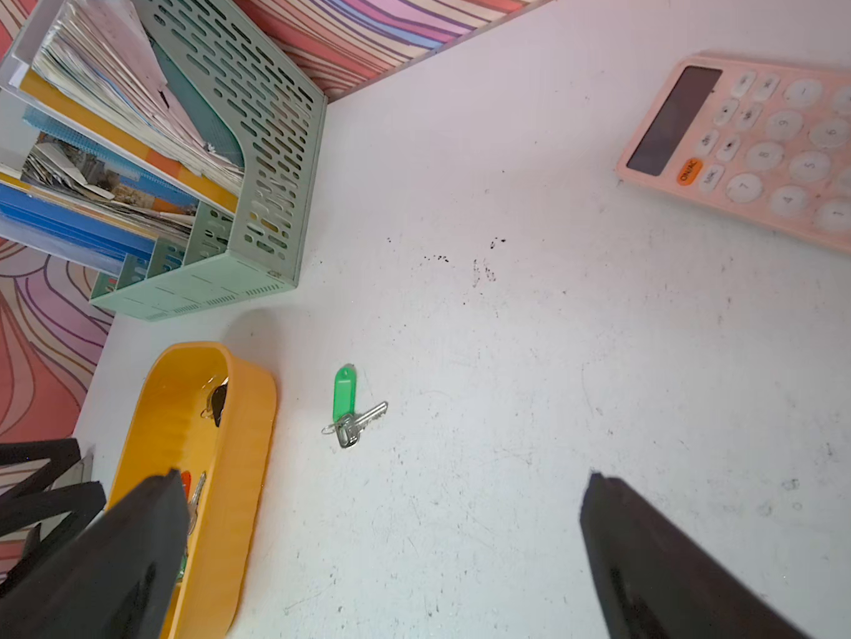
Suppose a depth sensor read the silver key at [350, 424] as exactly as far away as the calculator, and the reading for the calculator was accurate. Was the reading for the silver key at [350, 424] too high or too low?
Too low
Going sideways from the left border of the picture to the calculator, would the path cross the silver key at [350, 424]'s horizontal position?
Yes
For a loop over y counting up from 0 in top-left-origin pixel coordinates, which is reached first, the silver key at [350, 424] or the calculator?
The calculator
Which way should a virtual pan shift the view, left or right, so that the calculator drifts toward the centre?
Right
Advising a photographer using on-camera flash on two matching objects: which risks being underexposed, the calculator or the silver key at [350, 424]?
The silver key
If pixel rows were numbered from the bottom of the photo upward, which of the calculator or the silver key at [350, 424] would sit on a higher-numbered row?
The calculator
